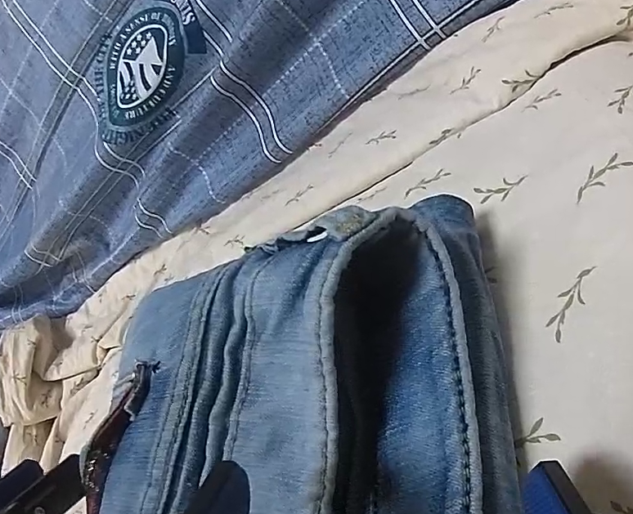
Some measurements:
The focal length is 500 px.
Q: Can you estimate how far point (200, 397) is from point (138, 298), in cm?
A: Roughly 38.5 centimetres in a straight line.
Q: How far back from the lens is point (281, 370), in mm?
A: Estimated at 159 millimetres.
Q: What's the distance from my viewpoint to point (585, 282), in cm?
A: That's 15.0 centimetres.
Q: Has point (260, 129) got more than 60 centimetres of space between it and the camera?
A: nope
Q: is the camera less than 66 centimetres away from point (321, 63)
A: yep
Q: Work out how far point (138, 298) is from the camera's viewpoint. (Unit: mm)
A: 526 millimetres from the camera.
